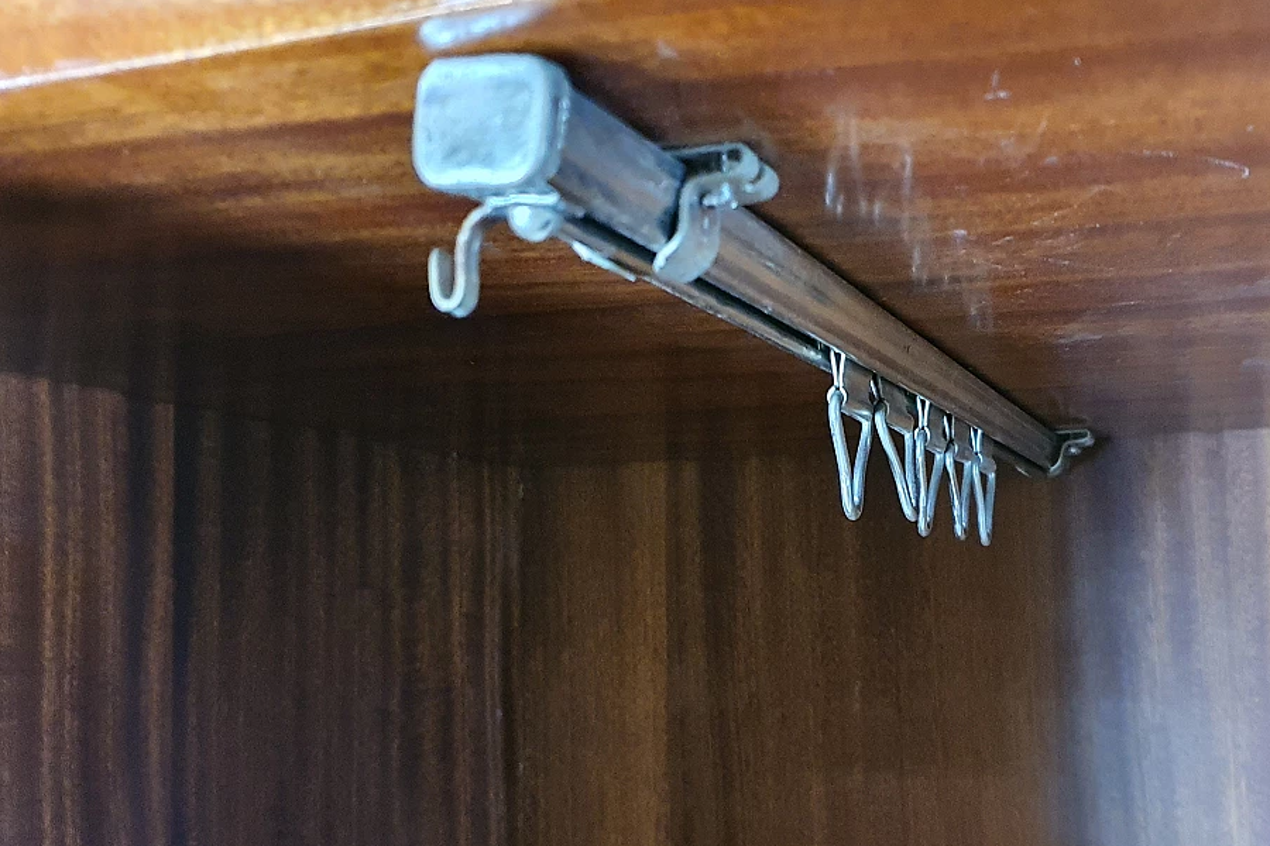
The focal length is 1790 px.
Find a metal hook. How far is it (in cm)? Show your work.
Pixel: (841, 443)
Edge pixels: (833, 348), (855, 520)
Size in pixels = √((855 - 833)² + (520 - 348)²) = 173 px
Actual size ≈ 5.5 cm
Distance from the camera = focal length · actual size / size in pixels = 1790 · 5.5 / 173 = 56.9 cm
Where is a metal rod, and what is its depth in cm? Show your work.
Pixel: (642, 223)
Edge pixels: (421, 88), (1060, 450)
Size in pixels = √((1060 - 421)² + (450 - 88)²) = 734 px
Actual size ≈ 15.6 cm
Distance from the camera = focal length · actual size / size in pixels = 1790 · 15.6 / 734 = 38.0 cm
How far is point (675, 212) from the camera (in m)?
0.40
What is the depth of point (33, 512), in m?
0.68
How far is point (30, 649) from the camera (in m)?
0.68
